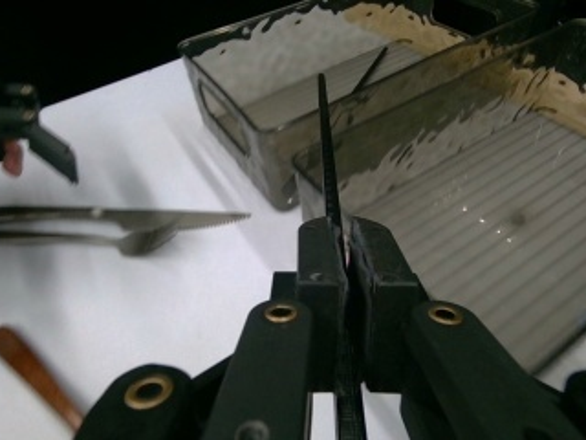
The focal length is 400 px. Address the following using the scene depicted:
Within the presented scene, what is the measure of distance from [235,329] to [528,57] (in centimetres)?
28.3

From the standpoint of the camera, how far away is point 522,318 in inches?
8.74

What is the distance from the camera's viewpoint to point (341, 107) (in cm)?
25.6

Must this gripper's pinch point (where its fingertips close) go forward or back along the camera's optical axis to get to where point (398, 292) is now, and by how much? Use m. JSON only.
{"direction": "back", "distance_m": 0.041}

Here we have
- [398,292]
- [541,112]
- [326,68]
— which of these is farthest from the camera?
[326,68]

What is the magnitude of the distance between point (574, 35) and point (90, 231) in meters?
0.399

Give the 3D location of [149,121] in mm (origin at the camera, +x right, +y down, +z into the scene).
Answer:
(-144, -98, 401)

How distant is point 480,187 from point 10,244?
14.25 inches

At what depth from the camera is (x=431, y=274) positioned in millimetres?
248

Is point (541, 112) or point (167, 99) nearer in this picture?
point (541, 112)

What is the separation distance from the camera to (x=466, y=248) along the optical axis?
25.7cm

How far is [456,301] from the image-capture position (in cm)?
23.4

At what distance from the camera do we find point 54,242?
1.012 ft

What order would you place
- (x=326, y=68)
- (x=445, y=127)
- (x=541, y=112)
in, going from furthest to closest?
(x=326, y=68) > (x=541, y=112) > (x=445, y=127)

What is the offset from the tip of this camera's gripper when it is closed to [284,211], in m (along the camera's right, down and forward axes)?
(-0.017, -0.013, 0.188)

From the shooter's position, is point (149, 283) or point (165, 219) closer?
point (149, 283)

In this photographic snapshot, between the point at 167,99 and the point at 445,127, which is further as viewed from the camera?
the point at 167,99

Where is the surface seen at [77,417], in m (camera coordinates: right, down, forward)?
(-0.113, 0.103, 0.209)

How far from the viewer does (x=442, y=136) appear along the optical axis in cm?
29.2

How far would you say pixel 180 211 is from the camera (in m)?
0.311

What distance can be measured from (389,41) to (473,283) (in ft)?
1.036

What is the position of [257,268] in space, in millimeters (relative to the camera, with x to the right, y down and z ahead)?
(-24, 33, 270)

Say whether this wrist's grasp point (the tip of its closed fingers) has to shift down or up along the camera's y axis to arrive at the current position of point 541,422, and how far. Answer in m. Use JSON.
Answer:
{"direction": "down", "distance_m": 0.017}

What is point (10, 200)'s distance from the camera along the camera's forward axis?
0.345 metres

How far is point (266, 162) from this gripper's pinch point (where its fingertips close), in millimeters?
159

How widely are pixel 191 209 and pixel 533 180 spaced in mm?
259

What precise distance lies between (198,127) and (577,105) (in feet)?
1.079
